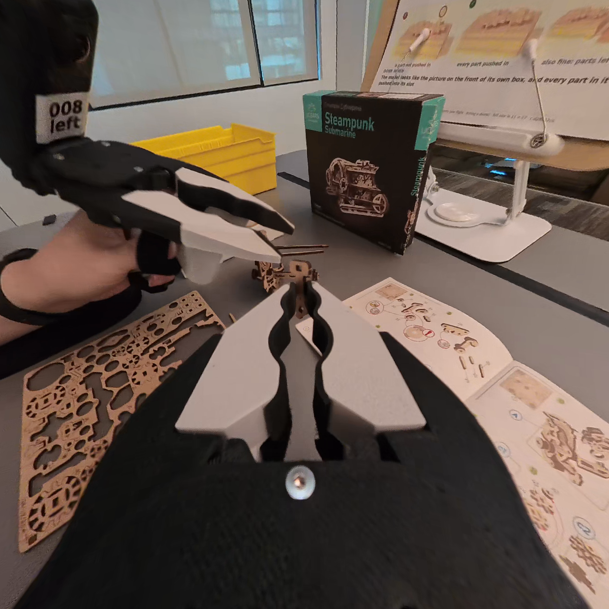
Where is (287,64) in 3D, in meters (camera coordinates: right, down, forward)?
(-0.173, -2.492, 2.654)

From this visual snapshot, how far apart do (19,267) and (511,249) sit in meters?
0.52

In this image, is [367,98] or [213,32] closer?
[367,98]

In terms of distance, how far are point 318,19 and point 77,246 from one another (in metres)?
3.69

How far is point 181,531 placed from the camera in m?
0.04

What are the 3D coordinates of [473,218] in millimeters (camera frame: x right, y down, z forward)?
(263, -134, 396)

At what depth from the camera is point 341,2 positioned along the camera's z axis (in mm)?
2502

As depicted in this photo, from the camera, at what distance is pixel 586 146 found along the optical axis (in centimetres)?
22.0

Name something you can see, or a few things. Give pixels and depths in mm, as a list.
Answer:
- punched-out wooden sheet (82, 395): 234 mm
- yellow bin (224, 154): 465 mm
- grey table (379, 273): 333 mm
- white stand (478, 237): 369 mm
- open instruction booklet (428, 332): 240 mm
- small wooden sub-assembly (267, 276): 291 mm

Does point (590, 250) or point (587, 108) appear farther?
point (590, 250)

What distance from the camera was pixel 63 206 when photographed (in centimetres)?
213.4

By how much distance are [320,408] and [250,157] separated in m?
0.54

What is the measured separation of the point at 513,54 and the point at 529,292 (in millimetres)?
237

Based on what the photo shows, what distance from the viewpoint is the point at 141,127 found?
2.21m

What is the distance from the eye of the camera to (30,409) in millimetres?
226

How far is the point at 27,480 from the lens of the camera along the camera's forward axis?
7.31 inches

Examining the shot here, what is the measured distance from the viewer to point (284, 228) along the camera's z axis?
0.697ft

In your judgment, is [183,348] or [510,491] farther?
[183,348]
